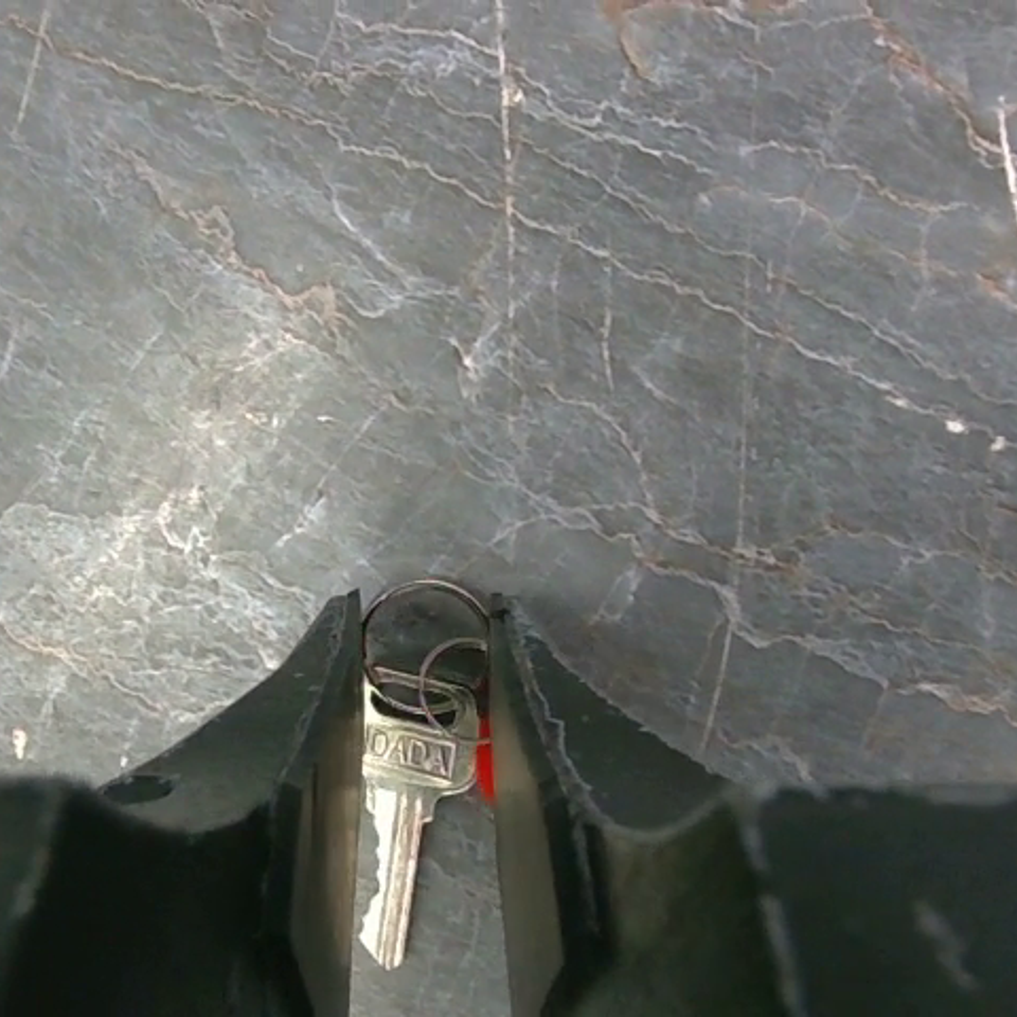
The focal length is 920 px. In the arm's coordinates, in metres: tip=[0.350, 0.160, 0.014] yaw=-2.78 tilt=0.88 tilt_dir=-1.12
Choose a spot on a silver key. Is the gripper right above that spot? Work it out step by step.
Silver key: pixel (414, 757)
Spot straight below the gripper: (433, 609)
Error right in the picture ≈ -0.003 m
Error up in the picture ≈ -0.025 m
Picture right, in the arm's axes = (cos(yaw), sin(yaw)) = (cos(-2.78), sin(-2.78)) = (-0.935, -0.354)
Picture up, in the arm's axes = (-sin(yaw), cos(yaw)) = (0.354, -0.935)
Move = error right × picture right + error up × picture up = -0.003 × (-0.935, -0.354) + (-0.025) × (0.354, -0.935) = (-0.006, 0.024) m
Goal = tip + move = (0.350, 0.160) + (-0.006, 0.024) = (0.344, 0.184) m
Length of the move = √((-0.006)² + 0.024²) = 0.025 m
Lined up (within 0.02 m)? 0.025 ≥ 0.02, so no
